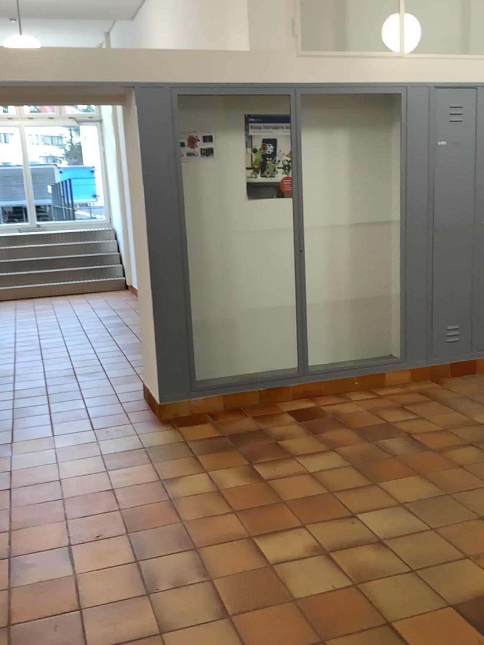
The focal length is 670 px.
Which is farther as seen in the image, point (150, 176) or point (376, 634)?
point (150, 176)

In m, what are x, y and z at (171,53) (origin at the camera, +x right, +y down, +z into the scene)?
(-0.45, -1.71, 4.24)

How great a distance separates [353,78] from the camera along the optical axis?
4.55m

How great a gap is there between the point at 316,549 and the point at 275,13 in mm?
3335

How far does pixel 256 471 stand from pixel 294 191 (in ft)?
6.43

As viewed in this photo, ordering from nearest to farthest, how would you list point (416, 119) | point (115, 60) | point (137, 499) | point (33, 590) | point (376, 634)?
point (376, 634), point (33, 590), point (137, 499), point (115, 60), point (416, 119)

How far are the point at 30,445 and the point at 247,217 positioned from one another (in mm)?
2186

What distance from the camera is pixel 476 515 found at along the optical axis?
119 inches

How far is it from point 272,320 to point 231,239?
68cm

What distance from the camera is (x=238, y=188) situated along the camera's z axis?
15.9 ft

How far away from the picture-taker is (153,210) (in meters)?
4.32

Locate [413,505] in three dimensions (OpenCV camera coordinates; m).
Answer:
(0.81, 0.86, 3.14)

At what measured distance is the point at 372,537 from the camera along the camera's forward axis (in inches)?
113

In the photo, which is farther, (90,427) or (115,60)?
(90,427)

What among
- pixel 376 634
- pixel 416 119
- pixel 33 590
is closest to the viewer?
pixel 376 634

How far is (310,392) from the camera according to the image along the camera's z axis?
4843 millimetres

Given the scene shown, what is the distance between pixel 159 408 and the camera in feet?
15.2

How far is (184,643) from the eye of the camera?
228 centimetres

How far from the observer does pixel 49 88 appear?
4022 millimetres

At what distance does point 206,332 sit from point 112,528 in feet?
6.86

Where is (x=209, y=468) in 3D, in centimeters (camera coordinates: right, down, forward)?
(-18, 81, 370)

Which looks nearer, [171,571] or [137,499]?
[171,571]

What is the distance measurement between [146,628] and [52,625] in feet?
1.13
